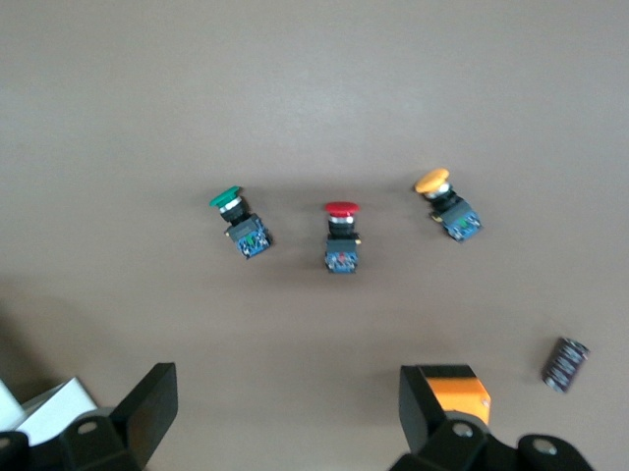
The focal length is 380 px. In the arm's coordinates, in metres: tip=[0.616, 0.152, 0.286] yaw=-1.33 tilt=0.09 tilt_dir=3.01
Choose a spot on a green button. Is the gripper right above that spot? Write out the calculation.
Green button: pixel (240, 221)
Where the gripper would land: (313, 237)
Gap right in the picture ≈ -0.082 m
Gap up in the picture ≈ 0.024 m
Picture right, in the arm's axes = (cos(yaw), sin(yaw)) = (cos(-1.33), sin(-1.33)) = (0.238, -0.971)
Picture up, in the arm's axes = (-sin(yaw), cos(yaw)) = (0.971, 0.238)
Move = gap right × picture right + gap up × picture up = -0.082 × (0.238, -0.971) + 0.024 × (0.971, 0.238) = (0.004, 0.085) m
New position = tip + move = (0.616, 0.152) + (0.004, 0.085) = (0.620, 0.237) m
Distance to move = √(0.004² + 0.085²) = 0.085 m
Lined up (within 0.02 m)? 0.085 ≥ 0.02, so no
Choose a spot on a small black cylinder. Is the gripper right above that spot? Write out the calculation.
Small black cylinder: pixel (566, 363)
Where the gripper would land: (313, 237)
Gap right in the picture ≈ 0.309 m
Gap up in the picture ≈ -0.156 m
Picture right, in the arm's axes = (cos(yaw), sin(yaw)) = (cos(-1.33), sin(-1.33)) = (0.238, -0.971)
Picture up, in the arm's axes = (-sin(yaw), cos(yaw)) = (0.971, 0.238)
Move = gap right × picture right + gap up × picture up = 0.309 × (0.238, -0.971) + (-0.156) × (0.971, 0.238) = (-0.078, -0.337) m
New position = tip + move = (0.616, 0.152) + (-0.078, -0.337) = (0.538, -0.185) m
Distance to move = √((-0.078)² + (-0.337)²) = 0.346 m
Lined up (within 0.02 m)? 0.346 ≥ 0.02, so no
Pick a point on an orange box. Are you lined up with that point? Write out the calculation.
Orange box: pixel (457, 388)
Where the gripper would land: (313, 237)
Gap right in the picture ≈ 0.169 m
Gap up in the picture ≈ -0.175 m
Picture right, in the arm's axes = (cos(yaw), sin(yaw)) = (cos(-1.33), sin(-1.33)) = (0.238, -0.971)
Picture up, in the arm's axes = (-sin(yaw), cos(yaw)) = (0.971, 0.238)
Move = gap right × picture right + gap up × picture up = 0.169 × (0.238, -0.971) + (-0.175) × (0.971, 0.238) = (-0.130, -0.206) m
New position = tip + move = (0.616, 0.152) + (-0.130, -0.206) = (0.486, -0.054) m
Distance to move = √((-0.130)² + (-0.206)²) = 0.244 m
Lined up (within 0.02 m)? 0.244 ≥ 0.02, so no
